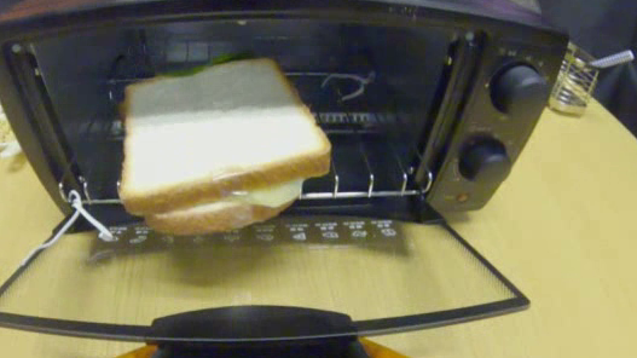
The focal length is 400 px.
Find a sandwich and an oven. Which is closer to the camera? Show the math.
Sandwich: at (218, 145), depth ~ 20.4 cm
Oven: at (381, 103), depth ~ 32.7 cm
Compare the depths: 20.4 < 32.7
Closer: sandwich
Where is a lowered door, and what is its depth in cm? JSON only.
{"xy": [252, 287], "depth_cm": 26.1}
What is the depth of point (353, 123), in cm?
34.3
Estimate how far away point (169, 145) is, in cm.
20.6
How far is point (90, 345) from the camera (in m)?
0.224
